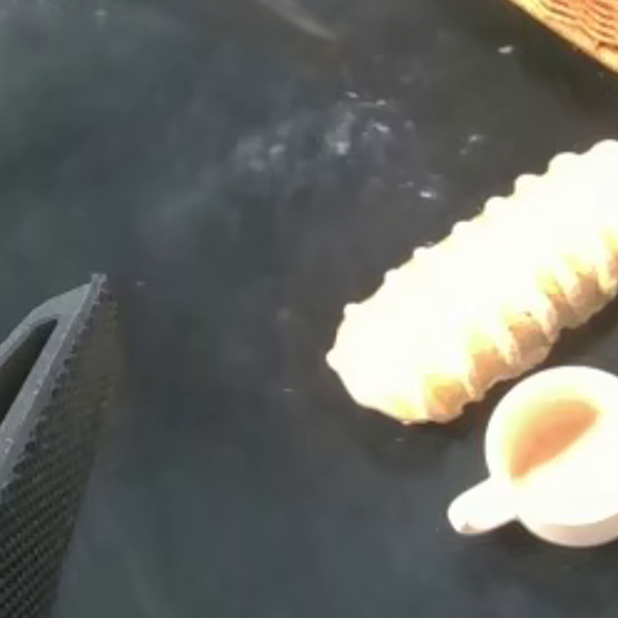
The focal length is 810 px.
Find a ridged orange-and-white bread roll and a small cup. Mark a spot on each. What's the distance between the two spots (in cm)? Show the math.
Ridged orange-and-white bread roll: pixel (464, 317), depth: about 30.8 cm
Small cup: pixel (574, 432), depth: about 29.6 cm
Difference across the image: about 5.7 cm
Depth difference = 30.8 - 29.6 = 1.2 cm
Straight-line distance = sqrt(difference across the image^2 + depth difference^2) = sqrt(5.7^2 + 1.2^2) = 5.8 cm
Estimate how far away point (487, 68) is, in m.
0.401
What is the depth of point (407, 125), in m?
0.401
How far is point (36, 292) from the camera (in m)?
0.429
